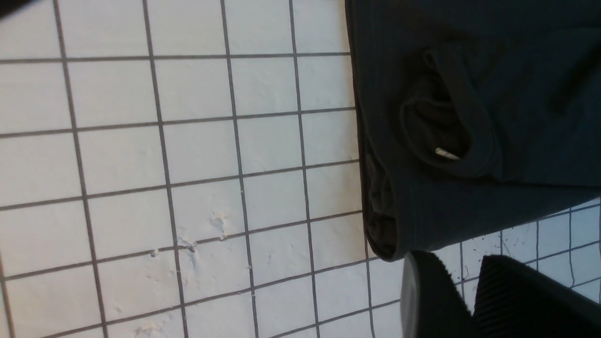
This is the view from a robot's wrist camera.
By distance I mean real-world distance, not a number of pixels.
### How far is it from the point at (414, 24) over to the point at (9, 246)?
300 millimeters

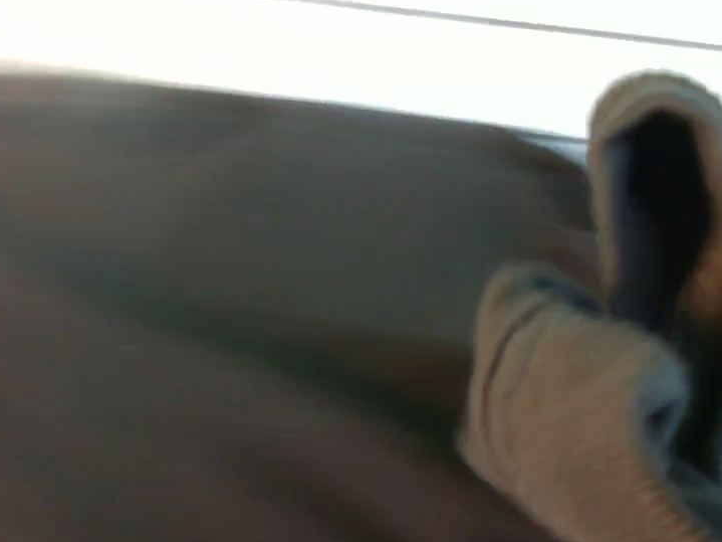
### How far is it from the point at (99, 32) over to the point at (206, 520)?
185 millimeters

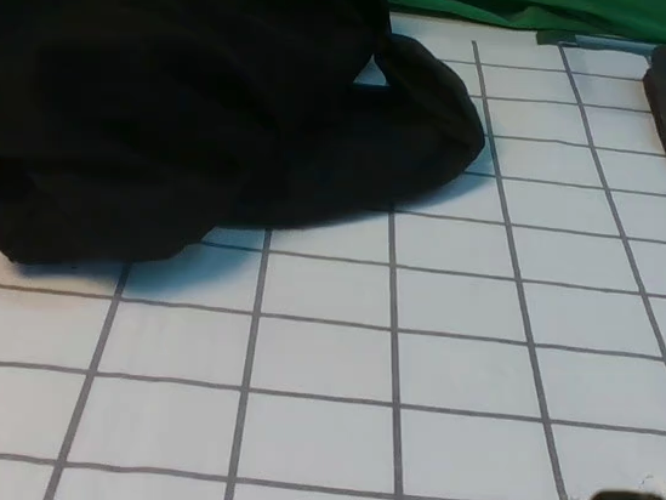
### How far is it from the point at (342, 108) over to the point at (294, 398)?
160 millimeters

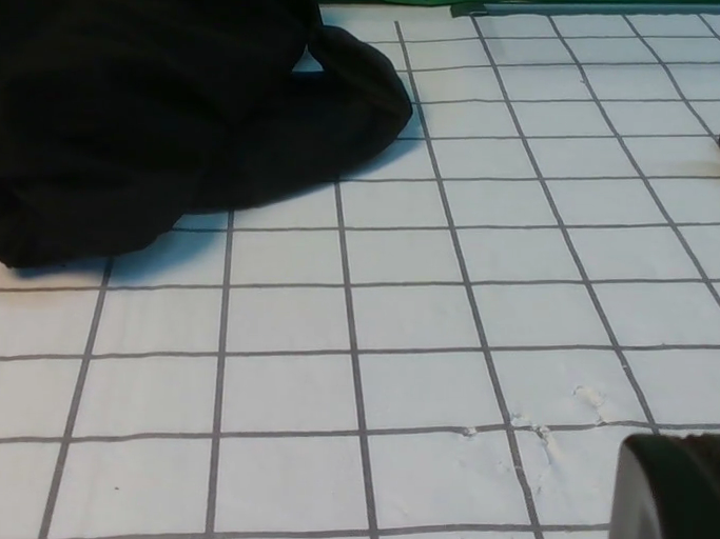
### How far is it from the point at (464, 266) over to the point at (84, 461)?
167 millimeters

